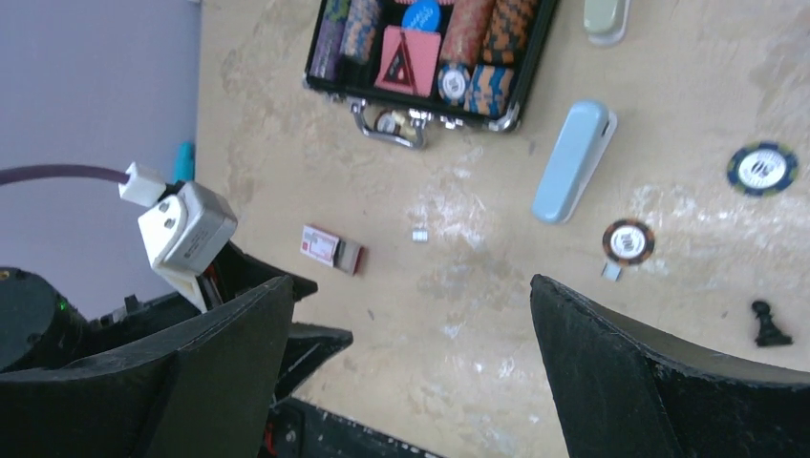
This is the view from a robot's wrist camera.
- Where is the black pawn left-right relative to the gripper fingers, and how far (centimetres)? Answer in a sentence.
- In the left-right direction, the black pawn is displaced from the claw by 25.1 cm to the right.
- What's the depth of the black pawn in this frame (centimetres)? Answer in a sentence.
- The black pawn appears at a camera distance of 28.4 cm.
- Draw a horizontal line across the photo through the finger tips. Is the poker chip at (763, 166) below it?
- No.
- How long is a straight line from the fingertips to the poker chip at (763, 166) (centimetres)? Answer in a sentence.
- The separation between the fingertips and the poker chip at (763, 166) measures 30.7 cm.
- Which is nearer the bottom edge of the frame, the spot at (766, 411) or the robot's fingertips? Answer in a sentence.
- The spot at (766, 411) is closer to the bottom edge than the robot's fingertips.
